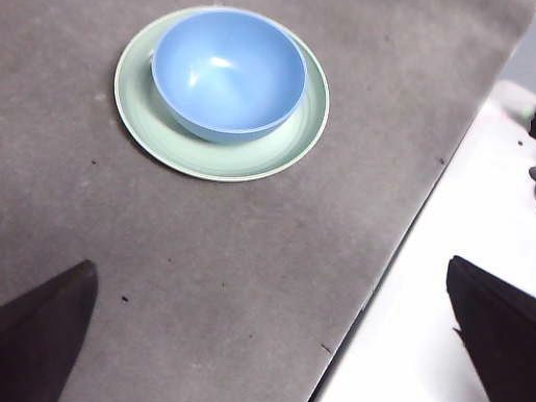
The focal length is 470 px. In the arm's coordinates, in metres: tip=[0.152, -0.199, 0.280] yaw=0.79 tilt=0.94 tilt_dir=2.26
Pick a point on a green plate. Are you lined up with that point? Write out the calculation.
Green plate: pixel (264, 156)
Going straight down, the gripper lands at: (231, 396)
Offset right in the image ≈ 0.021 m
Offset up in the image ≈ 0.195 m
Image right, in the arm's axes = (cos(yaw), sin(yaw)) = (cos(0.79), sin(0.79)) = (0.704, 0.710)
Image up, in the arm's axes = (-sin(yaw), cos(yaw)) = (-0.710, 0.704)
Move = offset right * image right + offset up * image up = 0.021 * (0.704, 0.710) + 0.195 * (-0.710, 0.704) = (-0.124, 0.152) m
Goal = tip + move = (0.152, -0.199) + (-0.124, 0.152) = (0.028, -0.047) m
Distance to move = sqrt((-0.124)^2 + 0.152^2) = 0.196 m
Lined up (within 0.02 m)? 0.196 >= 0.02, so no
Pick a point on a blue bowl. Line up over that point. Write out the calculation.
Blue bowl: pixel (228, 69)
Going straight down, the gripper lands at: (231, 396)
Offset right in the image ≈ -0.016 m
Offset up in the image ≈ 0.292 m
Image right, in the arm's axes = (cos(yaw), sin(yaw)) = (cos(0.79), sin(0.79)) = (0.704, 0.710)
Image up, in the arm's axes = (-sin(yaw), cos(yaw)) = (-0.710, 0.704)
Move = offset right * image right + offset up * image up = -0.016 * (0.704, 0.710) + 0.292 * (-0.710, 0.704) = (-0.219, 0.194) m
Goal = tip + move = (0.152, -0.199) + (-0.219, 0.194) = (-0.067, -0.005) m
Distance to move = sqrt((-0.219)^2 + 0.194^2) = 0.293 m
Lined up before the move (within 0.02 m)? 0.293 >= 0.02, so no
